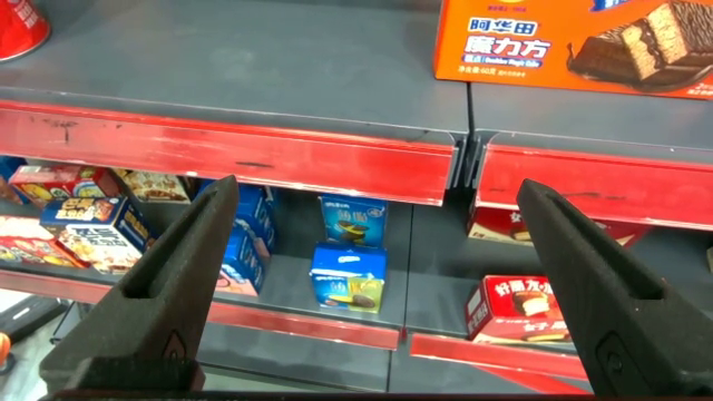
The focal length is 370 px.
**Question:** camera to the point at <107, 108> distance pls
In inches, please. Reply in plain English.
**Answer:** In camera coordinates, the point at <107, 108> has a depth of 9.5 inches.

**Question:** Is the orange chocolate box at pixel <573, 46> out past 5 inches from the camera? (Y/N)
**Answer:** Y

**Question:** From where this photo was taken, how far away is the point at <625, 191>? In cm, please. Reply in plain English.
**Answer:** From the viewpoint of this photo, the point at <625, 191> is 21.6 centimetres away.

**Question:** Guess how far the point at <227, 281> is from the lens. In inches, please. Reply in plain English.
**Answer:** From the lens, the point at <227, 281> is about 20.9 inches away.

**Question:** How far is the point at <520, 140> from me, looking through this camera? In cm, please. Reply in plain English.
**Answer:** In camera coordinates, the point at <520, 140> has a depth of 21.5 centimetres.

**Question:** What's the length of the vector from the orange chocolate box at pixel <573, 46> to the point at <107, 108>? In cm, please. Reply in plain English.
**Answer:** The orange chocolate box at pixel <573, 46> and the point at <107, 108> sit about 29.4 centimetres from each other.

